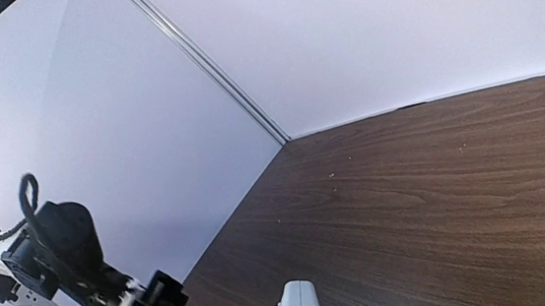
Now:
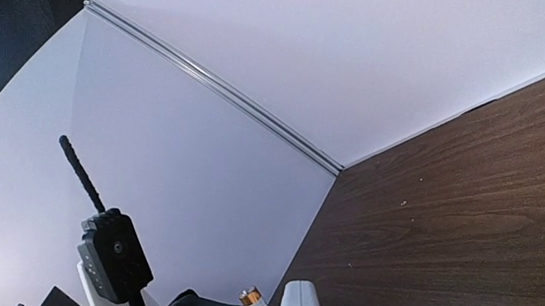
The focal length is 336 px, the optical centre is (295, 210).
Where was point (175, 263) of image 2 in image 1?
[128, 204]
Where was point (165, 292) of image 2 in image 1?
[115, 230]
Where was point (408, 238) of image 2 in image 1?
[328, 203]
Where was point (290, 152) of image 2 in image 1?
[244, 117]
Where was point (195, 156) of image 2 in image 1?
[158, 110]
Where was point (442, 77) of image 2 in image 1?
[385, 75]
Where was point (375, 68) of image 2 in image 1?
[330, 57]
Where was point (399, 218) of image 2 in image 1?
[325, 187]
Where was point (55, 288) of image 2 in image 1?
moved
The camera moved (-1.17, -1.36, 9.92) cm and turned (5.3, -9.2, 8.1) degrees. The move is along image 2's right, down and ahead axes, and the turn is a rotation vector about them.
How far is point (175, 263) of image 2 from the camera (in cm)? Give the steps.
In image 1: (128, 204)
Lens distortion: too large to triangulate
Depth: about 77.0 cm
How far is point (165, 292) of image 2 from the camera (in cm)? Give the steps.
In image 1: (115, 230)
Lens distortion: too large to triangulate
Depth: about 74.8 cm
